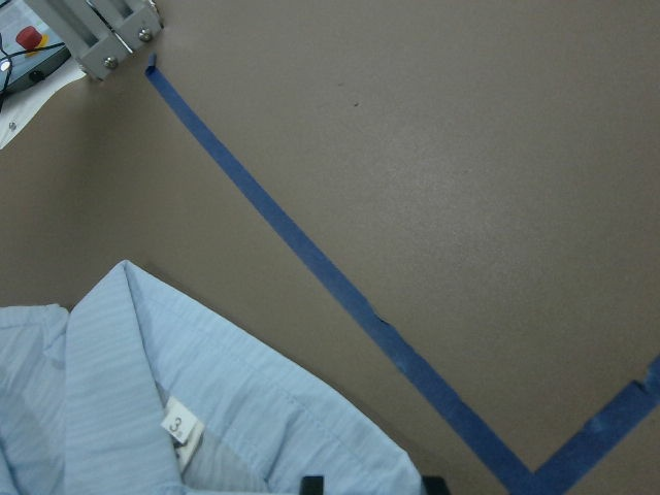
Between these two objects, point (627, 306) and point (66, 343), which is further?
point (66, 343)

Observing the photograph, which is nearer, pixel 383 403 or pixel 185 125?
pixel 383 403

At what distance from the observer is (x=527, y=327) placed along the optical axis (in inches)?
7.03

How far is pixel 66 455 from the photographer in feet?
0.701

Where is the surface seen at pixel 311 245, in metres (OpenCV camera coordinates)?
(-0.009, 0.000, 0.231)

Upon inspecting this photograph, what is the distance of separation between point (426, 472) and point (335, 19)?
0.267 metres

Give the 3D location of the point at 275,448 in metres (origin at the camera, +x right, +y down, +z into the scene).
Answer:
(-0.021, 0.077, 0.182)

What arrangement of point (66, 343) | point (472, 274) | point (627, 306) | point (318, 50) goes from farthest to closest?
point (318, 50)
point (66, 343)
point (472, 274)
point (627, 306)

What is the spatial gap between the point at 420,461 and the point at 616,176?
0.451 ft

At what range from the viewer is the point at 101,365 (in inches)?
9.01

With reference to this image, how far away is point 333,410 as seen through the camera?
0.595 feet

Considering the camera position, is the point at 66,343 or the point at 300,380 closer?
the point at 300,380

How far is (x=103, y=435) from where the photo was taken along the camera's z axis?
0.211 meters

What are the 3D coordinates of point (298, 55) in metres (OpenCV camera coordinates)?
(-0.021, -0.121, 0.303)

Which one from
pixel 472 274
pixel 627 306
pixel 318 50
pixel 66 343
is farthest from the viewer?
pixel 318 50

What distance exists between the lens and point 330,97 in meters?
0.275

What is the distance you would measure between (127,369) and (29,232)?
0.508 feet

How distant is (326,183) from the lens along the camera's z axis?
247mm

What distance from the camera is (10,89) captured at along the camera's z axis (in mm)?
629

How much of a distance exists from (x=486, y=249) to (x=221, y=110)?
191 millimetres

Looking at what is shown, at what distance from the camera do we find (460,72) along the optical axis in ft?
0.821

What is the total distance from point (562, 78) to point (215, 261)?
0.632 ft

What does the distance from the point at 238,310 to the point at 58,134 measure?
9.29 inches
